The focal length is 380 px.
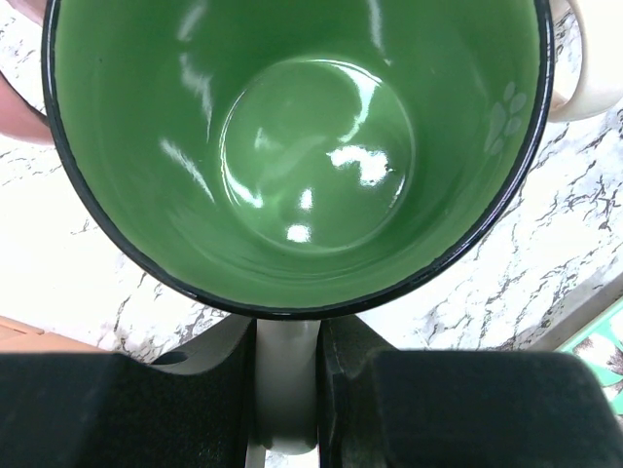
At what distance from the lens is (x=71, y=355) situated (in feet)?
0.11

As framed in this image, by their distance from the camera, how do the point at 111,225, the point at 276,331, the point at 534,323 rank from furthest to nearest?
the point at 534,323
the point at 276,331
the point at 111,225

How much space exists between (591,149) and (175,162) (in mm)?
188

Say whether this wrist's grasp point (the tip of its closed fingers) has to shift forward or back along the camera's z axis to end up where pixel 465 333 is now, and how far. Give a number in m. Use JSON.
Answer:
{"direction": "forward", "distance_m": 0.037}

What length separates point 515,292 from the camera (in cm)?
18.4

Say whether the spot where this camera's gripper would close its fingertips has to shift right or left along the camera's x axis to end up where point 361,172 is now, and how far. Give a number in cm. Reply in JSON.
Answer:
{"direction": "right", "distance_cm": 2.4}

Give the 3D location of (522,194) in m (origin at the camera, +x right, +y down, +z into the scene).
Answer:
(0.100, -0.022, 0.184)

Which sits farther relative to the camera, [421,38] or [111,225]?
[421,38]

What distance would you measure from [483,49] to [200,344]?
9.1 cm

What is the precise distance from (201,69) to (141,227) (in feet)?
0.20

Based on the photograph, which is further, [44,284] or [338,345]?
[44,284]

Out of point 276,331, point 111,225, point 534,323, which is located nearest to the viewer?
point 111,225

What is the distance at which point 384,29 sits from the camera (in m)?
0.11

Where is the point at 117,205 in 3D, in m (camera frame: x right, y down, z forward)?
(-0.041, -0.007, 0.078)

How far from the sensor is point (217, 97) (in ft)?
0.42

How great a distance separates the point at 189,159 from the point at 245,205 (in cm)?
2.6

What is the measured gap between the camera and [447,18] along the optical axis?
92 millimetres

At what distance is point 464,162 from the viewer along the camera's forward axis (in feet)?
0.31

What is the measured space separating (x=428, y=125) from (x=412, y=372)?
3.95 inches

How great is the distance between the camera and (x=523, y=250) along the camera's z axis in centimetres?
18.4

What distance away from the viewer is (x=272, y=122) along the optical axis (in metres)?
0.14

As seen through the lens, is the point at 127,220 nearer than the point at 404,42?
Yes

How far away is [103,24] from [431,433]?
100mm

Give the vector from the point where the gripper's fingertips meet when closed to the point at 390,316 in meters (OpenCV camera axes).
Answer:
(0.045, 0.020, 0.040)

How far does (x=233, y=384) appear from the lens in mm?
71

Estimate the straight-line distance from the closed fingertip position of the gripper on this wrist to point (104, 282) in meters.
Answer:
0.12

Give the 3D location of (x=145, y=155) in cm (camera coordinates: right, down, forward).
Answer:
(-4.4, -2.1, 9.8)
